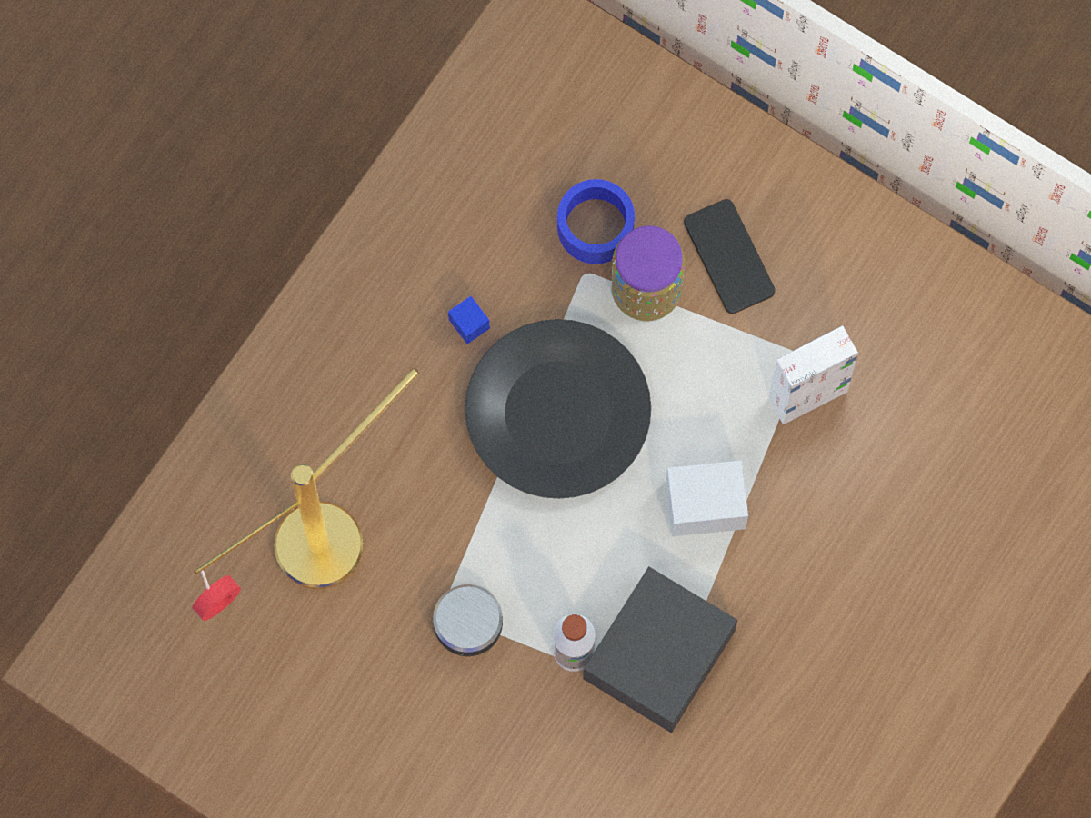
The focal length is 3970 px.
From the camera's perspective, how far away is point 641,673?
4.80m

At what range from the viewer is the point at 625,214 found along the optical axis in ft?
16.40

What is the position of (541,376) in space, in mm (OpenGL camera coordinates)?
(-5, 40, -4965)

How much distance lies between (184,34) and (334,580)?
1.20m

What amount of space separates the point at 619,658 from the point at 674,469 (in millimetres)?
245

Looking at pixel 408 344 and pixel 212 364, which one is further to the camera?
pixel 212 364

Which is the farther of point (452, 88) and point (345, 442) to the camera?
point (452, 88)

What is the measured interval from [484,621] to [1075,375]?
807 millimetres

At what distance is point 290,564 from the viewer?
4892 mm

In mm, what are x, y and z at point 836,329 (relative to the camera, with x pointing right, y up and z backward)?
(353, 96, -4801)

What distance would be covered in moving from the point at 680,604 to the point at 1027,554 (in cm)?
44.4

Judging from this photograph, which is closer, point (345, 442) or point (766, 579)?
point (345, 442)

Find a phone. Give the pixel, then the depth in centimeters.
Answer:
[729, 256], 500.3 centimeters

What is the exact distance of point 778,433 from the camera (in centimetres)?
495.0

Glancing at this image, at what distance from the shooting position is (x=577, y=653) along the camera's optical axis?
187.82 inches

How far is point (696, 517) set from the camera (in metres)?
4.85

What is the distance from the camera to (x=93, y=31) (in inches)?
227.51

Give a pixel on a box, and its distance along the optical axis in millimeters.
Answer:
(659,649), 4811 millimeters

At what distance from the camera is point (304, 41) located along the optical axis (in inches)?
227.34
